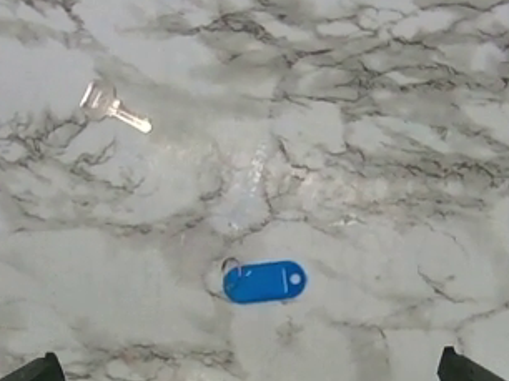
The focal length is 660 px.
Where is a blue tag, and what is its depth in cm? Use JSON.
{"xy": [258, 283], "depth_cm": 38.4}
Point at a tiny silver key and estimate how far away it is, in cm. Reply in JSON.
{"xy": [98, 102], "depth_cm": 41.6}
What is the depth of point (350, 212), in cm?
37.4
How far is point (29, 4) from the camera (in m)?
0.431
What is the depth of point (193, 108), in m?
0.400
